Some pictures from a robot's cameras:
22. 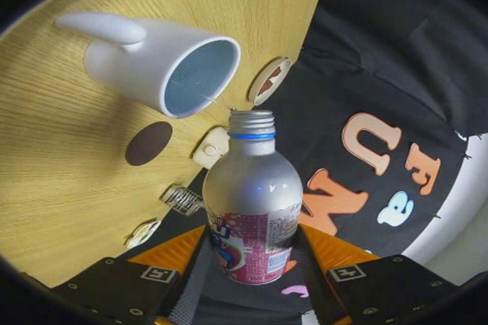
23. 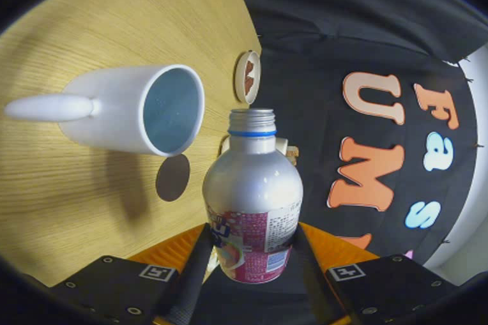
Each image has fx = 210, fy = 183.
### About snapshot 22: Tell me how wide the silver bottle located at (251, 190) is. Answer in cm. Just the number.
5.9

